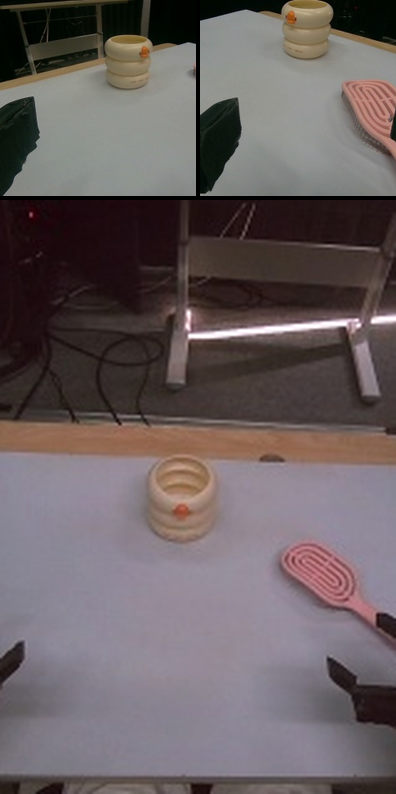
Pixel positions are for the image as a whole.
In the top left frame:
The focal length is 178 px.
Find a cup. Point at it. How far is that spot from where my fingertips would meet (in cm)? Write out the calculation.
Where the fingertips would meet: at (123, 110), depth: about 11.4 cm
Cup: at (129, 61), depth: about 36.0 cm
Forward = object depth - fingertip depth = 36.0 - 11.4 = 24.6 cm
Right of the fingertips: about 3.4 cm
Down from the fingertips: about -8.1 cm
Distance = sqrt(forward^2 + right^2 + down^2) = sqrt(24.6^2 + 3.4^2 + (-8.1)^2) = 26.1 cm
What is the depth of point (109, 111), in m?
0.328
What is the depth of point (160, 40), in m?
1.470
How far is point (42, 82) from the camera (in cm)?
43.6
